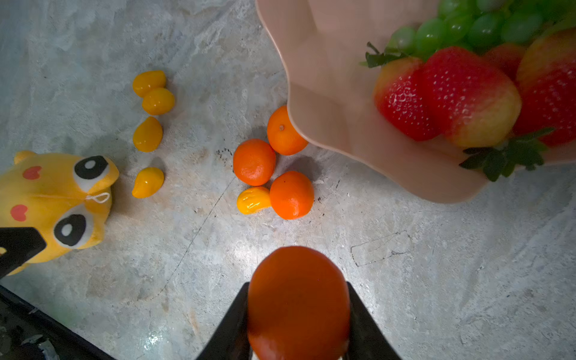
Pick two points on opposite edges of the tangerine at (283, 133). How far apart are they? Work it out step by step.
Real span ≈ 4.0 cm
Edges: (272, 114), (295, 153)
Span in the image = sqrt((295 - 272)^2 + (153 - 114)^2) = 45 px
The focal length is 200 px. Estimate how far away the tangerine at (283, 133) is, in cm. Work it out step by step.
Distance = focal length * real span / span in the image = 200 * 4.0 / 45 = 17.8 cm
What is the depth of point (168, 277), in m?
0.248
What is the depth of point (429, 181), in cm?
13.2
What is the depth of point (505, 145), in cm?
11.5
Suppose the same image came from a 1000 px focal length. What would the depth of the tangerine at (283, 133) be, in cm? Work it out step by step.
Distance = focal length * real span / span in the image = 1000 * 4.0 / 45 = 88.9 cm
